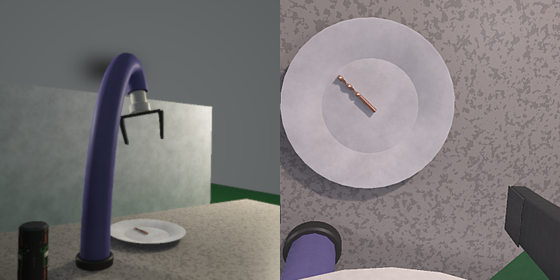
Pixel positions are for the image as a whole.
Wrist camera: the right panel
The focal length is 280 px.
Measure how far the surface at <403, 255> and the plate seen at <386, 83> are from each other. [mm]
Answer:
Around 307 millimetres.
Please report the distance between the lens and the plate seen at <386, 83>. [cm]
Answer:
The plate seen at <386, 83> sits about 40.7 centimetres away.
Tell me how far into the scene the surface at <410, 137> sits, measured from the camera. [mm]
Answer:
Close to 441 millimetres.
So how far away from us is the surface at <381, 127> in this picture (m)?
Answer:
Somewhere near 0.426 metres.
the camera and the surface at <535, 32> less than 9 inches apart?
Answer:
no
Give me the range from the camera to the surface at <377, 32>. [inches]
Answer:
Looks like 14.7 inches.
